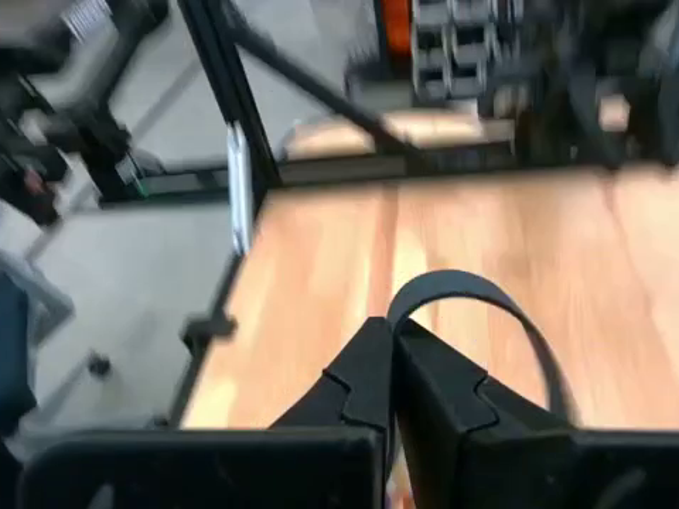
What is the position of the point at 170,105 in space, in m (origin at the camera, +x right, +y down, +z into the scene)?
(-1.119, -0.986, 3.033)

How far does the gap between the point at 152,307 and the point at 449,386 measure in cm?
180.6

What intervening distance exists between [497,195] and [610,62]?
0.233 metres

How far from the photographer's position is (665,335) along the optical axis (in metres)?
0.387

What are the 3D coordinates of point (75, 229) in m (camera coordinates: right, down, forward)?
(-1.277, -0.119, 2.212)

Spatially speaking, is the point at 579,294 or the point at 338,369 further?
the point at 579,294

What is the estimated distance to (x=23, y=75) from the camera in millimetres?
526

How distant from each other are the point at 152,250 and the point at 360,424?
6.800ft

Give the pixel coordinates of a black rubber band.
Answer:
[471,306]

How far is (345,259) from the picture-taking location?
0.531 m

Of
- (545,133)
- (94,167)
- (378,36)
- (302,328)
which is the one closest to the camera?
(545,133)

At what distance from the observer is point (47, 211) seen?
0.544 meters

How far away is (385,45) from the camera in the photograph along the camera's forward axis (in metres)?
2.493

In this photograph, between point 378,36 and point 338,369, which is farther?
point 378,36

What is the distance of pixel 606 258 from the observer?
457 mm

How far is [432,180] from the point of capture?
0.603 meters

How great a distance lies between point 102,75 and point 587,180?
0.648 metres

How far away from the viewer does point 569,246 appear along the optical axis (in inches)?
18.78
